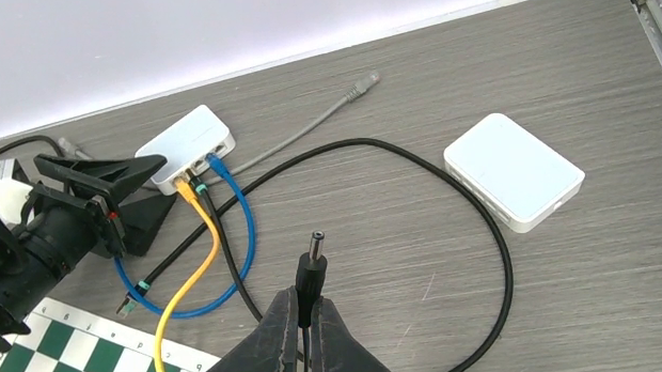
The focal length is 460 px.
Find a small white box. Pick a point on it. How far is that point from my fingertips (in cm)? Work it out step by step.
Where the fingertips would meet: at (305, 305), depth ≈ 14.9 cm
Small white box: at (503, 163), depth ≈ 40.9 cm
Forward = object depth - fingertip depth = 40.9 - 14.9 = 26.0 cm
Right of the fingertips ≈ 17.0 cm
Down from the fingertips ≈ -9.7 cm
Total distance = sqrt(forward^2 + right^2 + down^2) = sqrt(26.0^2 + 17.0^2 + (-9.7)^2) = 32.5 cm
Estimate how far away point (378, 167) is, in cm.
47.3
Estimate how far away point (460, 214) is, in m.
0.425
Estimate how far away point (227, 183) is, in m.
0.521
